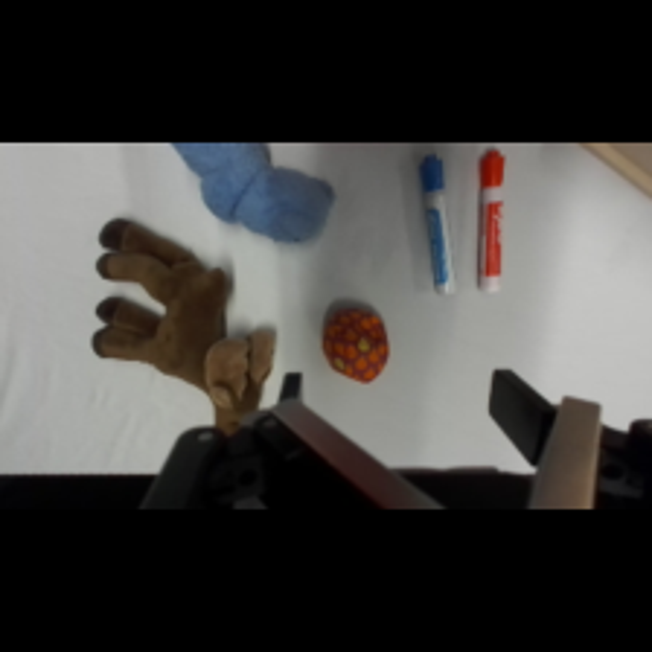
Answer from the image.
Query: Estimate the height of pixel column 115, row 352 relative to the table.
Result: 3.6 cm.
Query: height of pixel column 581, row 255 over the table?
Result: 0.0 cm.
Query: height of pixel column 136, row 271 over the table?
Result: 3.9 cm.
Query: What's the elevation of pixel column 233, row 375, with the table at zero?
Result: 4.4 cm.
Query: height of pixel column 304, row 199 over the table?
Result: 4.6 cm.
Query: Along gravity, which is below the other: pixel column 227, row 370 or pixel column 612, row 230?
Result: Pixel column 612, row 230.
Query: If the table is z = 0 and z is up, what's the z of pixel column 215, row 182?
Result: 5.5 cm.
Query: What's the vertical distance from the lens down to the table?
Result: 34.3 cm.
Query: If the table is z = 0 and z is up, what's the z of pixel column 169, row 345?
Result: 5.0 cm.
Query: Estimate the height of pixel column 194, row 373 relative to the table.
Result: 4.6 cm.
